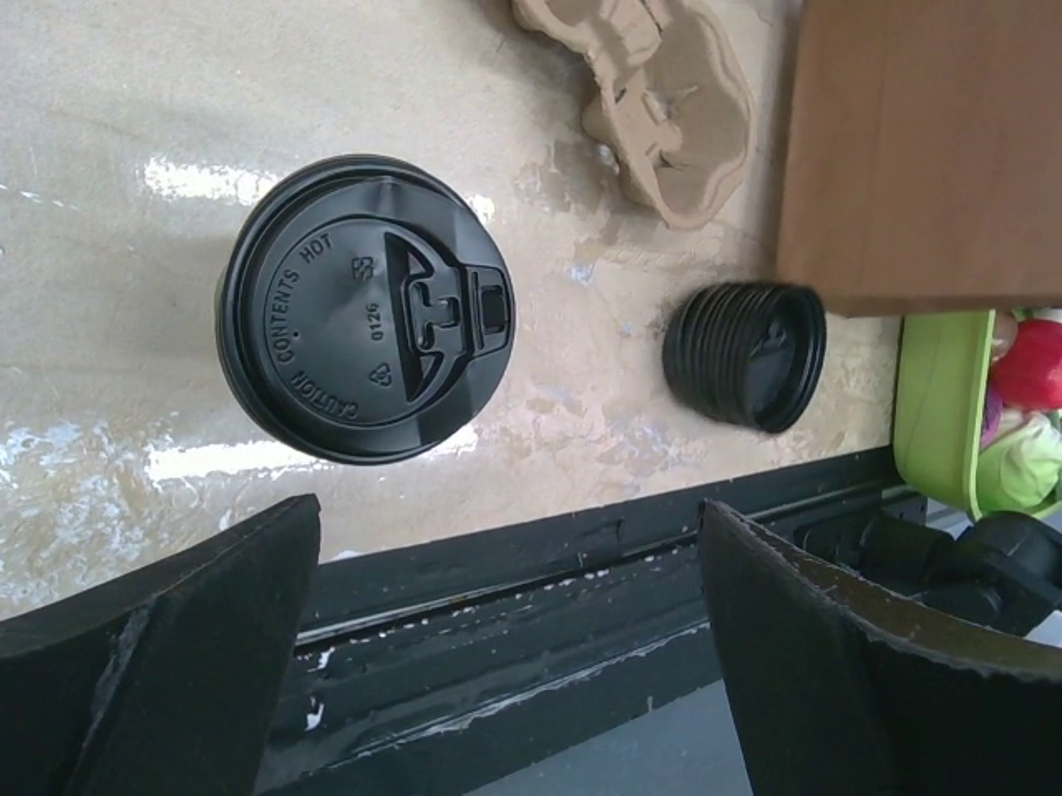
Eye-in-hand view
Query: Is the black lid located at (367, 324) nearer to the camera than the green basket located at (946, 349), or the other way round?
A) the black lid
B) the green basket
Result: A
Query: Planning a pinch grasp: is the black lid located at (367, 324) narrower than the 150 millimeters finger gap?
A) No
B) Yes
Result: B
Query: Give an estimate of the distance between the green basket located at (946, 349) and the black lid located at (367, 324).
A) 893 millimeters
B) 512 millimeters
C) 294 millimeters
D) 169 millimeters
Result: B
